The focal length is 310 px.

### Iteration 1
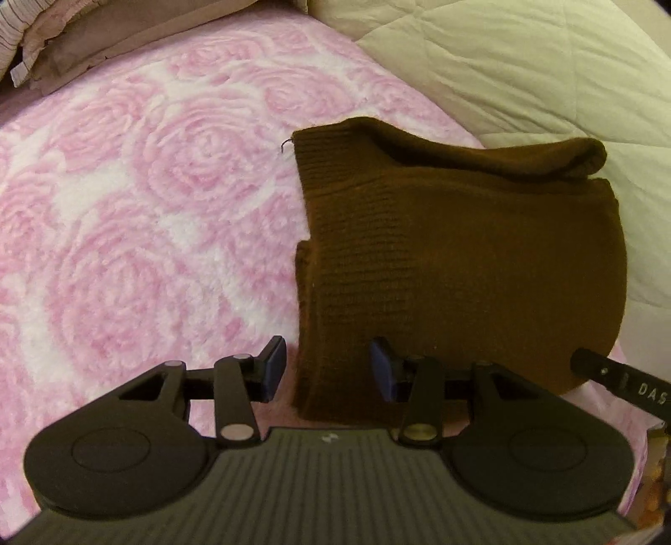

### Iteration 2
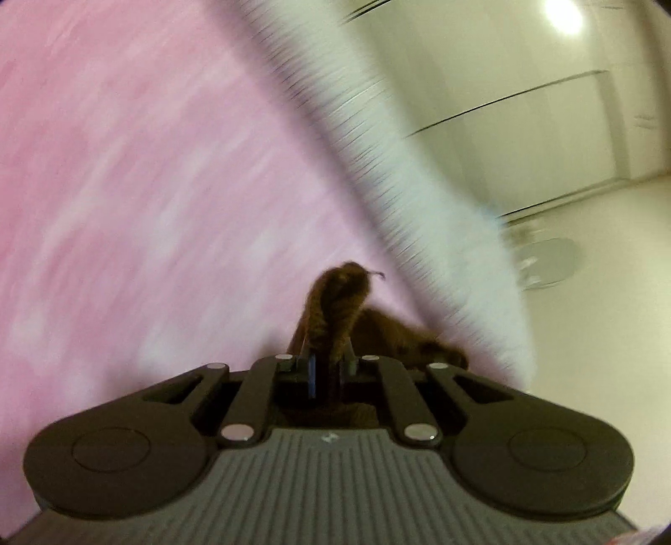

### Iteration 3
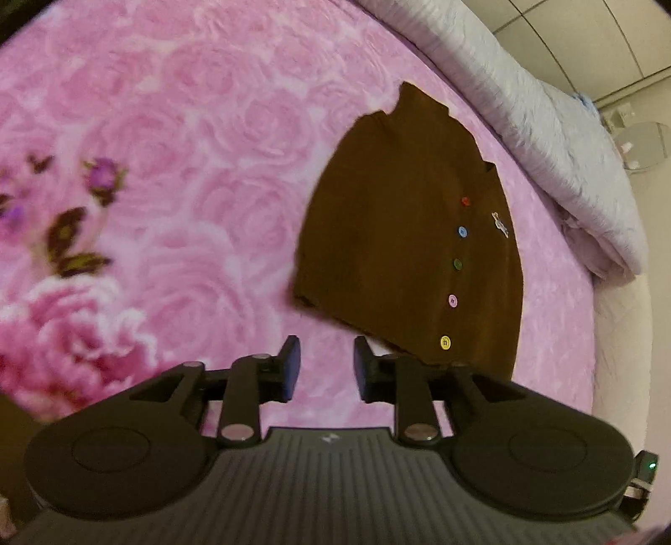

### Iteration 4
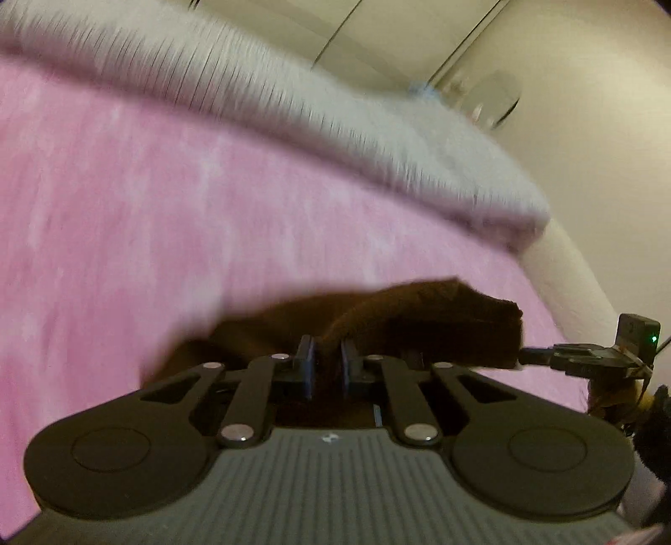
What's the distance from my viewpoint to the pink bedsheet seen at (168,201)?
Roughly 33.5 cm from the viewpoint.
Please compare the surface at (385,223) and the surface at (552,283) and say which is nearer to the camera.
the surface at (385,223)
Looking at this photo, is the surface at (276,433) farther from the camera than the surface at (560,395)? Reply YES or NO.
NO
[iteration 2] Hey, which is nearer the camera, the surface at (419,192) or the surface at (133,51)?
The surface at (133,51) is nearer.
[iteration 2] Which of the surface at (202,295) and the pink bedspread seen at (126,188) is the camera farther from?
The surface at (202,295), it's more distant.
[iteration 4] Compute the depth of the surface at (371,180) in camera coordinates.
Around 71.7 cm.
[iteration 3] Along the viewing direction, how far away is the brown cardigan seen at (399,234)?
I'd say 36.7 cm.
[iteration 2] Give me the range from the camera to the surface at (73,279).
It's 20.5 cm away.
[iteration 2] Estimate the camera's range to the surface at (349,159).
Looks like 62.9 cm.
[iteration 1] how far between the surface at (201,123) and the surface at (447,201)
Looks like 21.1 cm.
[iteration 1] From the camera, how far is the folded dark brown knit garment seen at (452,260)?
About 17.3 cm.
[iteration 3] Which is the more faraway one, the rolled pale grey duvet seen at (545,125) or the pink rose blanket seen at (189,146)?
That would be the rolled pale grey duvet.
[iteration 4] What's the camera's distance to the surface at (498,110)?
Looks like 155.8 cm.
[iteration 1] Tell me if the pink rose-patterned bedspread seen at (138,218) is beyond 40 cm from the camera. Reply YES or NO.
NO
